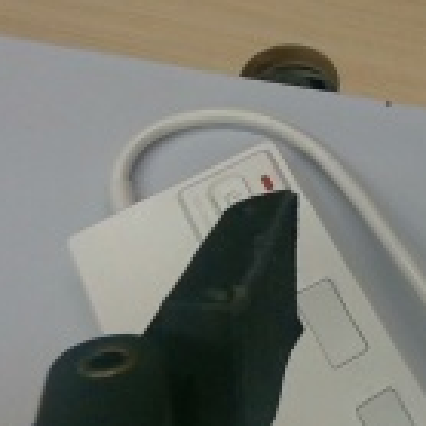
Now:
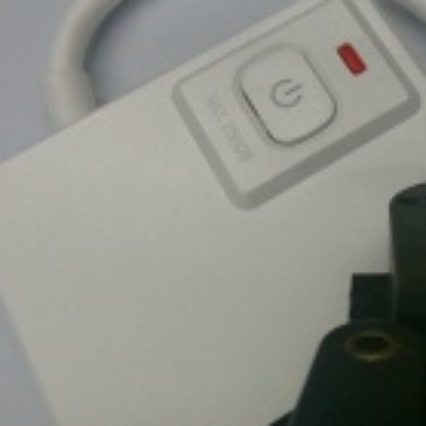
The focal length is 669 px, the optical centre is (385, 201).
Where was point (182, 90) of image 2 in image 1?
[182, 194]
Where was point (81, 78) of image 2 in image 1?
[127, 184]
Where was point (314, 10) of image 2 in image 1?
[251, 156]
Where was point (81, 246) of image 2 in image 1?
[127, 269]
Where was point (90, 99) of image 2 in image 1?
[131, 196]
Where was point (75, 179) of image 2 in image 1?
[125, 236]
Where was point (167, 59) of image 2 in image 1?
[174, 176]
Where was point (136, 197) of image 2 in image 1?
[155, 246]
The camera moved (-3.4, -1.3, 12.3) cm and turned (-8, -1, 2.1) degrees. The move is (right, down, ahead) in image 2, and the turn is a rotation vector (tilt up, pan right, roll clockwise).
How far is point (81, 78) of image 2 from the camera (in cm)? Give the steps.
Same point in image 1: (127, 184)
Lens distortion: small
With the camera's turn undone = (127, 184) rotated by (8, 1, -2.1) degrees = (135, 99)
Shift in x = 135 − 81 = 54 px
Pixels from centre = 135 − 385 = -250 px
Depth = (focal length × move right − pixels from centre × move ahead) ÷ shift = (669 × (-3.4) − (-250) × 12.3) ÷ 54 = (-2274.6 − (-3075)) ÷ 54 = 800.4 ÷ 54 = 14.8 cm
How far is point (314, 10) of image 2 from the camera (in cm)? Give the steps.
Same point in image 1: (251, 156)
Lens distortion: small
With the camera's turn undone = (251, 156) rotated by (8, 1, -2.1) degrees = (257, 66)
Shift in x = 257 − 314 = -57 px
Pixels from centre = 257 − 385 = -128 px
Depth = (focal length × move right − pixels from centre × move ahead) ÷ shift = (669 × (-3.4) − (-128) × 12.3) ÷ (-57) = (-2274.6 − (-1574.4)) ÷ (-57) = -700.2 ÷ (-57) = 12.3 cm
